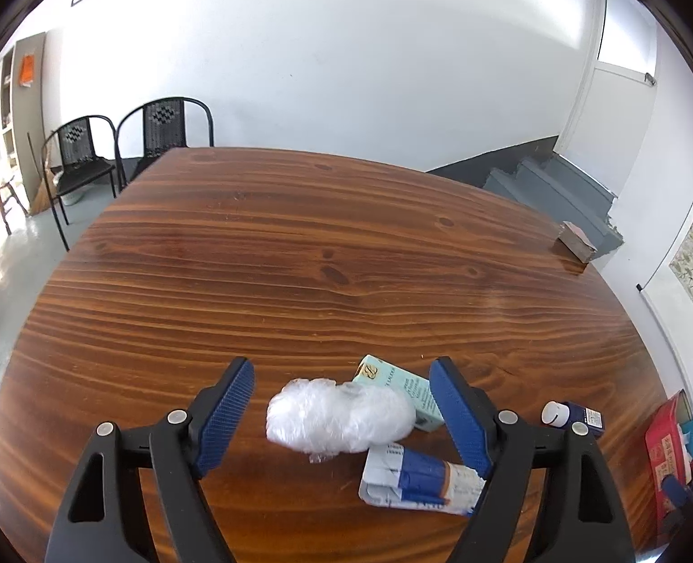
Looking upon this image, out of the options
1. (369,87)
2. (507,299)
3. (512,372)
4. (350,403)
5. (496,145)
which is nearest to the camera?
(350,403)

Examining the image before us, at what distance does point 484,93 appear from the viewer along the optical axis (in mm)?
1277

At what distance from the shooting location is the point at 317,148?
1.567m

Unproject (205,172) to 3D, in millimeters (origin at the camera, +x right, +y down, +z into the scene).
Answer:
(-213, -167, 359)

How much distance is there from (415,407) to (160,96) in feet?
6.681

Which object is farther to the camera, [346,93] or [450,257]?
[346,93]

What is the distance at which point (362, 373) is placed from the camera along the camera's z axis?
159 millimetres

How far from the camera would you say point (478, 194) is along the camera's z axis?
0.532 meters

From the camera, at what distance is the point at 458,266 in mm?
308

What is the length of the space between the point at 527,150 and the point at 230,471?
87.24 inches

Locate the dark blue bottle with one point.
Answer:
[575, 417]

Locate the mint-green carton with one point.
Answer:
(401,390)

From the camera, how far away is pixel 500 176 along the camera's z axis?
1.599 meters

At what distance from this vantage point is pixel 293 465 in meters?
0.131

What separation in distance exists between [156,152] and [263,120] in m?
0.674

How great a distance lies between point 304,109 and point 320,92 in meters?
0.146

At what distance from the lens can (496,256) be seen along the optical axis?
1.146 ft

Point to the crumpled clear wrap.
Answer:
(338, 414)

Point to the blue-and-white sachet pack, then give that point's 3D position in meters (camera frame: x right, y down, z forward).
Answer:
[417,480], at (0.037, 0.100, 0.111)

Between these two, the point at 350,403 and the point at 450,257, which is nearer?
the point at 350,403

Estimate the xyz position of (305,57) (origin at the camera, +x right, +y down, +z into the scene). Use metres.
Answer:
(-0.219, -1.256, 1.159)
